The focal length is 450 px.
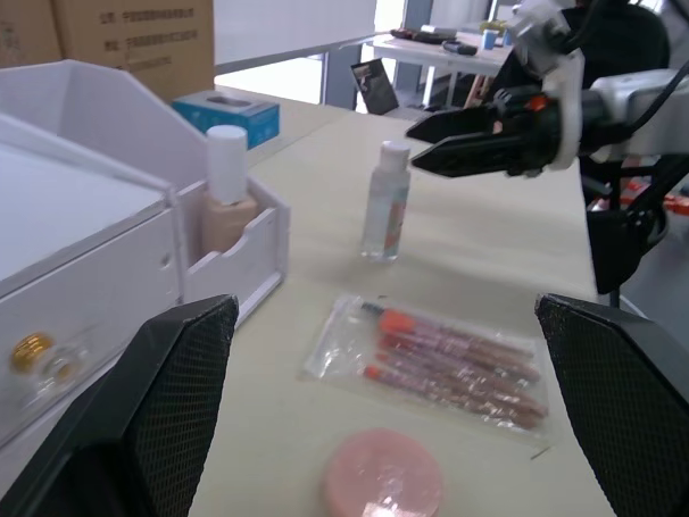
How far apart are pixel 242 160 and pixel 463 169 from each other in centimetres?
15.4

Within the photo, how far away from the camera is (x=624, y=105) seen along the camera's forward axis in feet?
1.06

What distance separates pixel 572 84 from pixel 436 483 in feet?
0.90

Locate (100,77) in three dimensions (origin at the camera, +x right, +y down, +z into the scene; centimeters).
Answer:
(-17.4, -12.9, 31.8)

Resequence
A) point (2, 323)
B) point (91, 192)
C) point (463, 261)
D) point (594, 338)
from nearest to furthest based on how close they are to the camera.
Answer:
point (594, 338) → point (2, 323) → point (91, 192) → point (463, 261)

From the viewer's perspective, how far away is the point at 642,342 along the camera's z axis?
2.76 inches

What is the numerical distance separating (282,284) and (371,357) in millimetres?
102

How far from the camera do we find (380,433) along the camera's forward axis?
0.23m

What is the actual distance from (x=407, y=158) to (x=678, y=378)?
0.30 m

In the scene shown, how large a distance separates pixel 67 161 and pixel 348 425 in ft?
0.64

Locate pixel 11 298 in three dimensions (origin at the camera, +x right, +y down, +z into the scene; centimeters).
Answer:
(-10.6, 1.3, 14.2)

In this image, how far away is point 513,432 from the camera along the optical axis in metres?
0.25

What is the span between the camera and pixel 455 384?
27.4 cm

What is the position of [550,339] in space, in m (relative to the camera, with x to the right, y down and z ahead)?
(0.044, 0.017, 0.095)

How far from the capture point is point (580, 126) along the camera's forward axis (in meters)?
0.32

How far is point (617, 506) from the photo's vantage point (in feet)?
0.23

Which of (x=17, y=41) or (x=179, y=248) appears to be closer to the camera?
(x=179, y=248)

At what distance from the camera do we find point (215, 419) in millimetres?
85

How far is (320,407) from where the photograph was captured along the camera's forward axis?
10.03 inches

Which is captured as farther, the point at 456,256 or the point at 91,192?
the point at 456,256

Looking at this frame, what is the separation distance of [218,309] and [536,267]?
1.201ft

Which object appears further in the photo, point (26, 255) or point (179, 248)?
point (179, 248)

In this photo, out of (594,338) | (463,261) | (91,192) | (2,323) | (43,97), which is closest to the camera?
(594,338)
